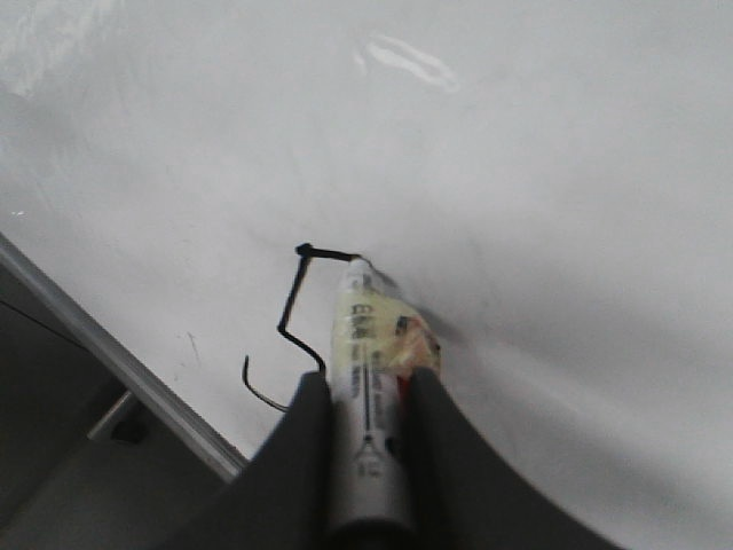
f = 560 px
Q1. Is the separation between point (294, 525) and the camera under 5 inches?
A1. Yes.

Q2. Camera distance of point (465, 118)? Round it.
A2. Approximately 6 inches.

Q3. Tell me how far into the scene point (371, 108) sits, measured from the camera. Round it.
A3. Approximately 7 inches.

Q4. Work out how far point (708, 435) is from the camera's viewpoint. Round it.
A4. Approximately 6 inches.

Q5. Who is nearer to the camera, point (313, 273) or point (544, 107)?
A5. Point (544, 107).

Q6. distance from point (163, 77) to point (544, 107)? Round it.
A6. Approximately 7 inches.

